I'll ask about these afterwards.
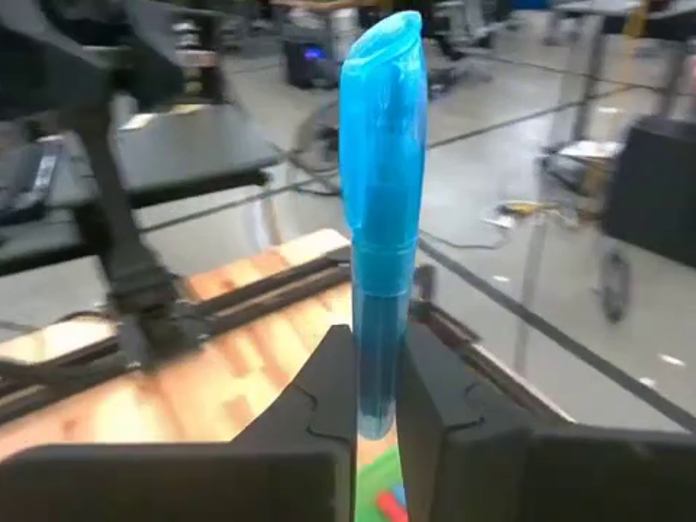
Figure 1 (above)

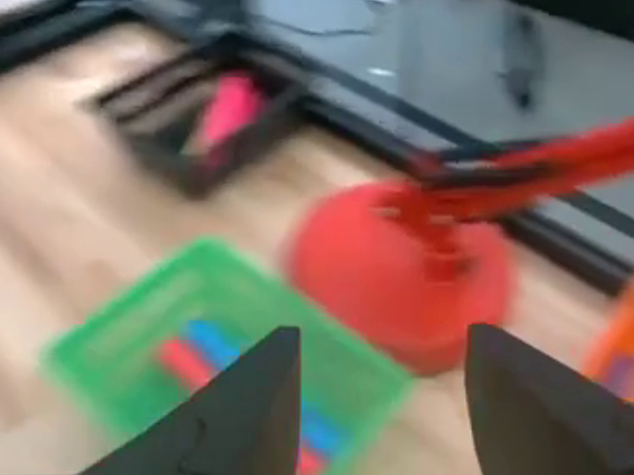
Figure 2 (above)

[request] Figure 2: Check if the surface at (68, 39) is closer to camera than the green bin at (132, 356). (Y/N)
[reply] N.
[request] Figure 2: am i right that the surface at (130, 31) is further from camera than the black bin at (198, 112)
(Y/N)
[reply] Y.
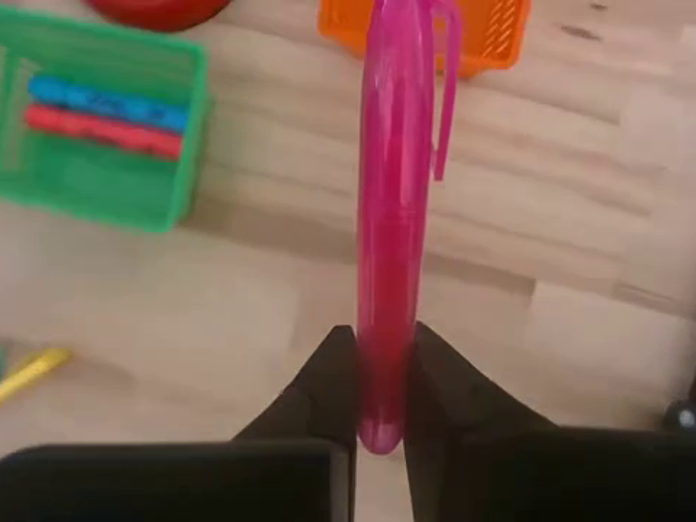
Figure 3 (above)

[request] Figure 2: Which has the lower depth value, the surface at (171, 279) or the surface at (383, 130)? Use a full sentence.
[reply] In the comparison between the surface at (171, 279) and the surface at (383, 130), the closer to the camera is the surface at (171, 279).
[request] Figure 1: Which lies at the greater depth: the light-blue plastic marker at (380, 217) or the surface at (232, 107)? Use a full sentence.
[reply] Of the light-blue plastic marker at (380, 217) and the surface at (232, 107), the one with the larger depth is the surface at (232, 107).
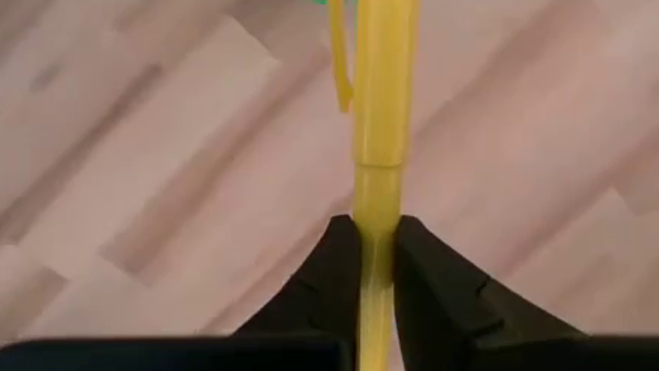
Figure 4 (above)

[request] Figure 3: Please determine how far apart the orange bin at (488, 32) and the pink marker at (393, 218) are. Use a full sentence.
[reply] The estimated distance from the pink marker at (393, 218) to the orange bin at (488, 32) is 0.27 m.
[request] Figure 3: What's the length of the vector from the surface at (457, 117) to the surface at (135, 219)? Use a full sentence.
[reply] The distance separating the surface at (457, 117) and the surface at (135, 219) is roughly 0.22 m.
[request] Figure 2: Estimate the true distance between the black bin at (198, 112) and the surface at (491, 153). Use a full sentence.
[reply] In the real scene, the black bin at (198, 112) and the surface at (491, 153) are separated by 0.29 m, point to point.
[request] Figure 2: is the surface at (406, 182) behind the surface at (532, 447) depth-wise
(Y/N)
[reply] Y.
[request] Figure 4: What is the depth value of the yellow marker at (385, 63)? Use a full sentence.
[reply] The yellow marker at (385, 63) lies at roughly 0.09 m from the camera.
